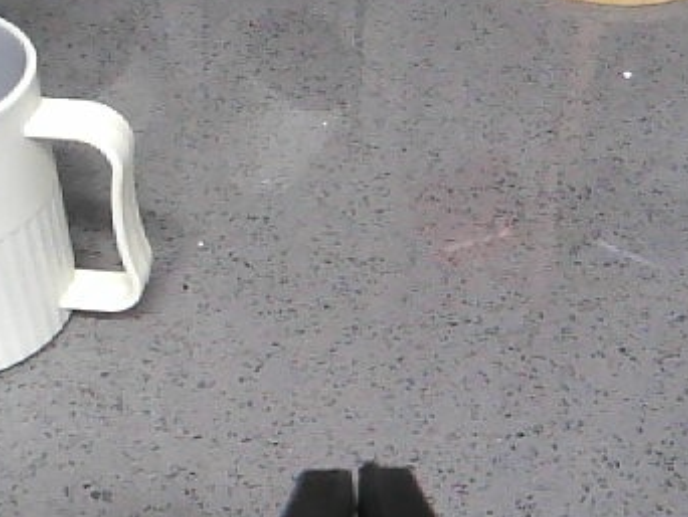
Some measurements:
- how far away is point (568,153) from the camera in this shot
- About 43.7 centimeters from the camera.
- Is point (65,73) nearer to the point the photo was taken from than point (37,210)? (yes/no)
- No.
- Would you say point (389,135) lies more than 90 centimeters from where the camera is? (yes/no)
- No.
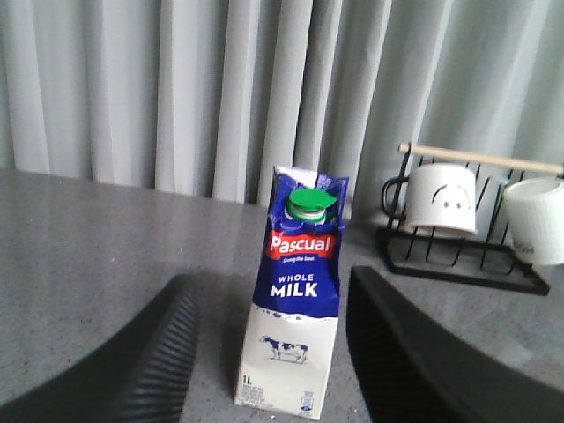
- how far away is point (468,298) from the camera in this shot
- About 59.3 centimeters from the camera.
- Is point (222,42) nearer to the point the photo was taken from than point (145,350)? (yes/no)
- No.
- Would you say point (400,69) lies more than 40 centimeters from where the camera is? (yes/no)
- Yes.
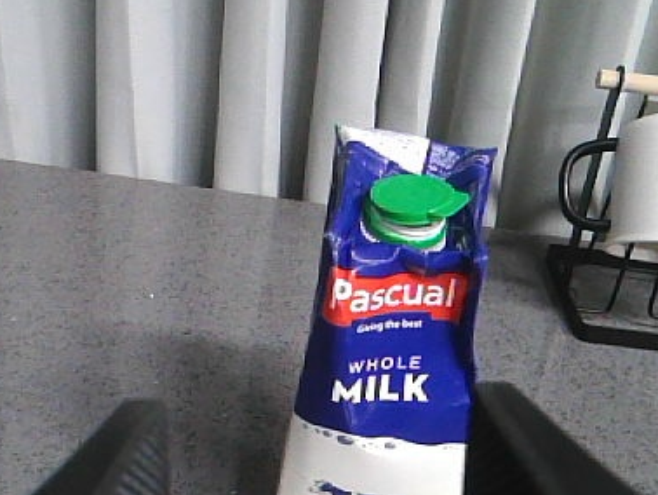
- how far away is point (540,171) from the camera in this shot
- About 76.1 centimeters from the camera.
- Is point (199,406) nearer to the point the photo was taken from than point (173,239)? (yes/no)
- Yes.
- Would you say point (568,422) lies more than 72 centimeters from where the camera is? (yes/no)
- No.
